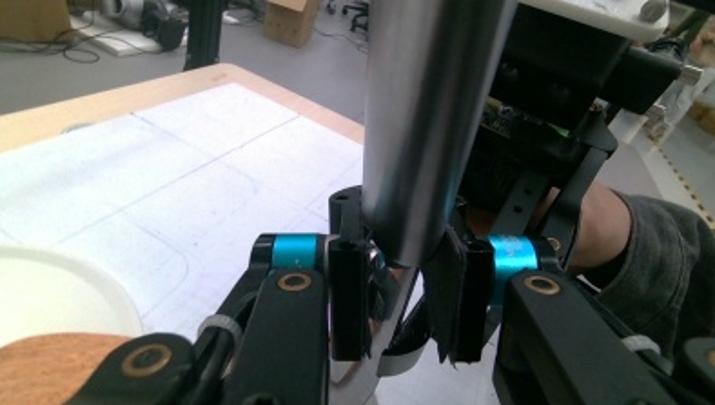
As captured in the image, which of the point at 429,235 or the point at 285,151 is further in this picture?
the point at 285,151

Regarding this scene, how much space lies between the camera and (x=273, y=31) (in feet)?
9.211

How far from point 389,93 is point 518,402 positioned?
0.060 metres

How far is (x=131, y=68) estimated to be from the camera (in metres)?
1.882

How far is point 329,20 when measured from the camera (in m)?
3.742

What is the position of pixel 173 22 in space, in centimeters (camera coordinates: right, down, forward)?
(-98.1, -95.7, 207.7)

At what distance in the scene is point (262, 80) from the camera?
720 mm

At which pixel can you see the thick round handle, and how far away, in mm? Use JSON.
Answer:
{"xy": [434, 120], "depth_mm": 67}

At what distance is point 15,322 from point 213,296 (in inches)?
4.76

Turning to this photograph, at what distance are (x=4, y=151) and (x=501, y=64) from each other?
46.4 centimetres

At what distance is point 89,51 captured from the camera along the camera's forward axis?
74.12 inches

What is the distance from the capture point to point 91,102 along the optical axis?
0.506 meters

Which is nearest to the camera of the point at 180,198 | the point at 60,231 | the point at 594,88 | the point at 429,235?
the point at 429,235

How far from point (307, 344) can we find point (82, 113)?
55.4cm

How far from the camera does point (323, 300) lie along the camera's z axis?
0.219 ft

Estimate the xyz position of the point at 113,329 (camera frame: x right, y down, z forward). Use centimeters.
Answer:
(-16.2, 8.4, 25.9)

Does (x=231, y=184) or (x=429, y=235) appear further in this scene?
(x=231, y=184)

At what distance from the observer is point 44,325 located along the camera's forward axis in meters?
0.248
